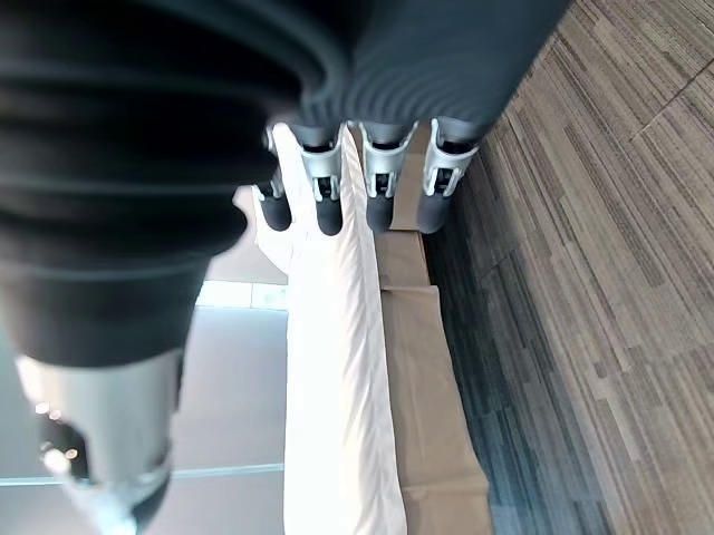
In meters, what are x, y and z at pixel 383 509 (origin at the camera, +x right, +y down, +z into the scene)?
(0.081, 0.424, 0.665)

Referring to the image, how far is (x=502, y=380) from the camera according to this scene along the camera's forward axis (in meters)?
0.994

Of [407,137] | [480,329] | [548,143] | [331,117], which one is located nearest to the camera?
[331,117]

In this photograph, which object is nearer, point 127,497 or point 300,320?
point 127,497

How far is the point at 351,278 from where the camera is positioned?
2.818ft

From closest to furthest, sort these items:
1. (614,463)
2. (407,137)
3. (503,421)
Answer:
(407,137), (614,463), (503,421)

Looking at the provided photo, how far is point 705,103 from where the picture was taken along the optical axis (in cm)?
58.3

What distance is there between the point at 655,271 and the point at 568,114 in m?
0.419

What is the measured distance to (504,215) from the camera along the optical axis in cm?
100.6

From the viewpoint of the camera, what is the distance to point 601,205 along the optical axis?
75.0 centimetres

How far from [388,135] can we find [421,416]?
73.7 cm

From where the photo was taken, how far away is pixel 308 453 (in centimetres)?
83.9

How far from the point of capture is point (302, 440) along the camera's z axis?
34.27 inches

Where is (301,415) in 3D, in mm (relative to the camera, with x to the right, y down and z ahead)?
(-98, 333, 896)

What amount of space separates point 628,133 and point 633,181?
10.0cm

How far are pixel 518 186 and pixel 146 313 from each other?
107.6cm

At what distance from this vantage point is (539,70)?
2.980 feet

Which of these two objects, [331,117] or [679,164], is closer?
[331,117]

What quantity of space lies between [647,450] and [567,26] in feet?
3.093

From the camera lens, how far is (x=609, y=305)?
72.7 centimetres

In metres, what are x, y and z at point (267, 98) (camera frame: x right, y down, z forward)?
(-0.013, -0.032, 0.061)

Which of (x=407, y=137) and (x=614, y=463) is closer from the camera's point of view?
(x=407, y=137)

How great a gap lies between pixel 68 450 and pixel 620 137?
960mm
